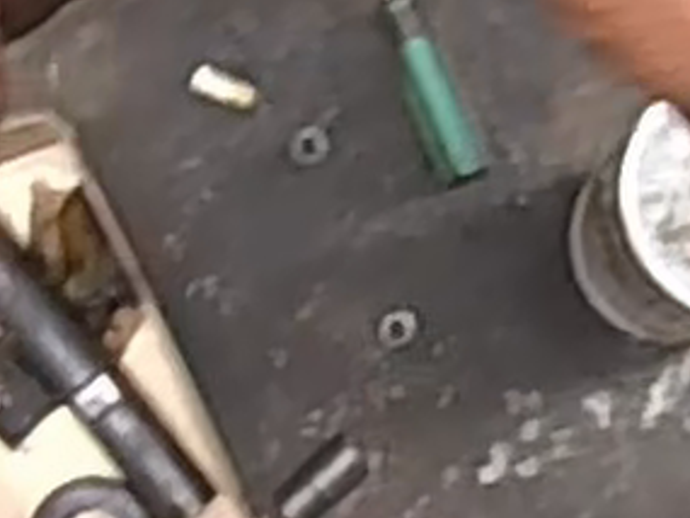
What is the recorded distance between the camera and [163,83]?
0.769m

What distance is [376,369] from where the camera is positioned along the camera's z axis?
766mm

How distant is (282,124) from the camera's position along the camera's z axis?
2.523ft

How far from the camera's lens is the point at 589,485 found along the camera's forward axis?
2.498 feet

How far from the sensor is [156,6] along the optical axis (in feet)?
2.546

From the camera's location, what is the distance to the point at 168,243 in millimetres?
772

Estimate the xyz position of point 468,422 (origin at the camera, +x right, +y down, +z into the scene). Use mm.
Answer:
(51, 68, 763)

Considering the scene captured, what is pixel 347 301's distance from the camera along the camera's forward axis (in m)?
0.768

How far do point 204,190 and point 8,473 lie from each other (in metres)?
0.140

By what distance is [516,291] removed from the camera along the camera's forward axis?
2.500 feet

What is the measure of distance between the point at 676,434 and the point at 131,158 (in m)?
0.254

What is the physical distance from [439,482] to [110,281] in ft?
0.518

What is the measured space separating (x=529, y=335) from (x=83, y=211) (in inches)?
7.41

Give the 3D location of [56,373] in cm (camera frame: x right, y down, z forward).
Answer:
(-11.4, 4.6, 73.7)

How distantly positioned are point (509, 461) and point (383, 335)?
7.4 centimetres

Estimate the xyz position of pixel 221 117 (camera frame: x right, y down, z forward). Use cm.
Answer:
(-5.1, -5.8, 76.8)

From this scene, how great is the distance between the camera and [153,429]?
0.736m
